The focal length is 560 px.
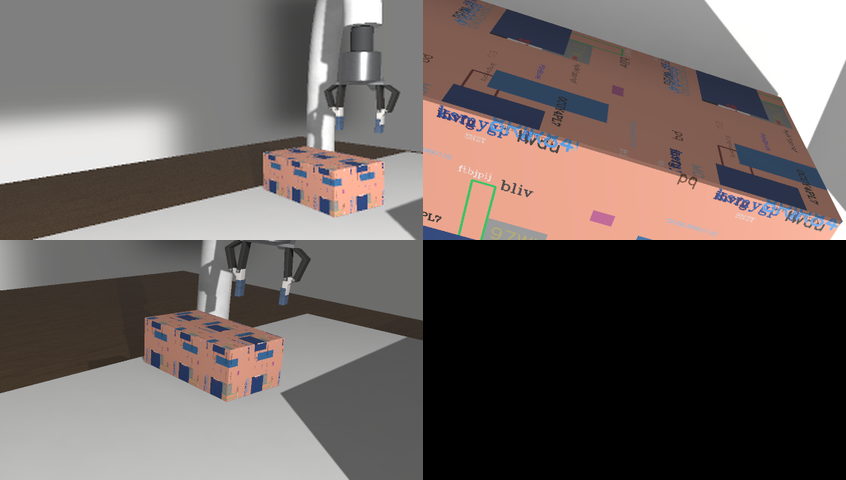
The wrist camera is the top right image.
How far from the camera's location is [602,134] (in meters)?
0.171

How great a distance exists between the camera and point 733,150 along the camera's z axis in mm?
191

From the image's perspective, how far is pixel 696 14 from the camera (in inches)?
9.26

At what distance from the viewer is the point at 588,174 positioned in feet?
0.547

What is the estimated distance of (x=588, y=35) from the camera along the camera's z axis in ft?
0.782
